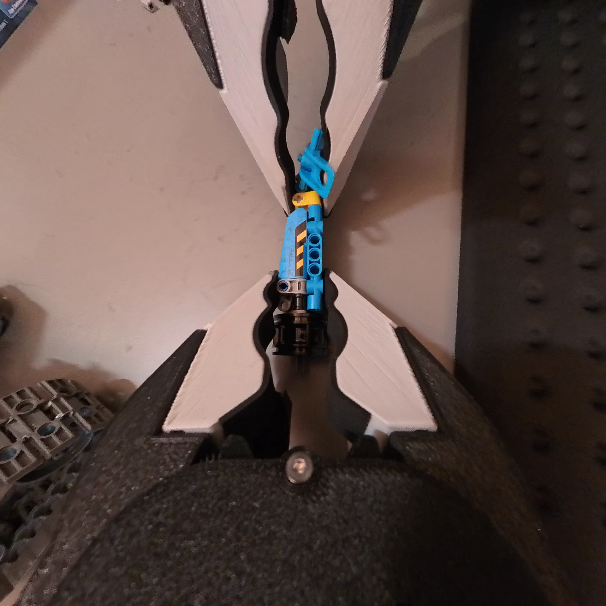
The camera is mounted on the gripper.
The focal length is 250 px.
Input: Camera-to-spot at pixel 501,414 range? Reply in plain English.
Output: From where the picture was taken, the spot at pixel 501,414 is about 0.113 m away.
Input: Camera distance of the spot at pixel 193,232? Reply in plain English.
Output: The distance between the lens and the spot at pixel 193,232 is 0.176 m.
Input: depth of the spot at pixel 50,78
Reply in plain English.
Output: The camera sees the spot at pixel 50,78 at a depth of 0.236 m.
Input: Of the spot at pixel 209,248 and the spot at pixel 467,357, which is a longer way from the camera? Reply in plain English.
Output: Of the spot at pixel 209,248 and the spot at pixel 467,357, the one with the larger depth is the spot at pixel 209,248.
Input: the depth at the spot at pixel 33,84? Reply in plain English.
Output: The range from the camera to the spot at pixel 33,84 is 0.236 m.
Input: So how far away from us is the spot at pixel 138,420 in this picture? Reply in plain English.
Output: From the viewpoint of this photo, the spot at pixel 138,420 is 0.064 m away.
